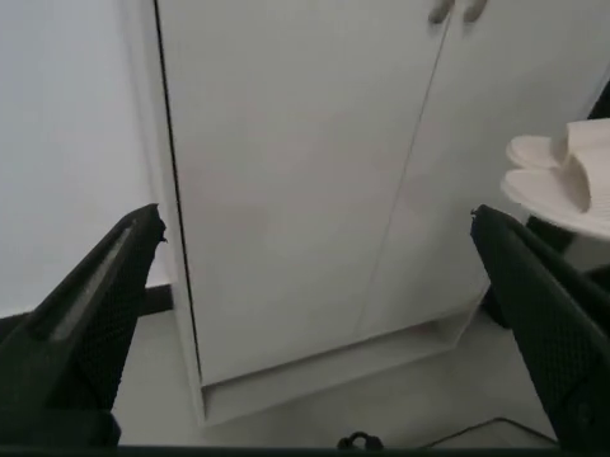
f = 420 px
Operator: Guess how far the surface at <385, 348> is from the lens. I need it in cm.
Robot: 69.1
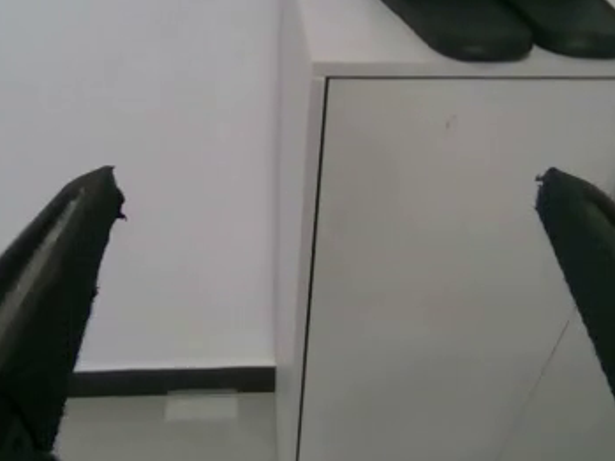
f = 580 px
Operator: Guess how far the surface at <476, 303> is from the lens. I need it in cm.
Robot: 42.4
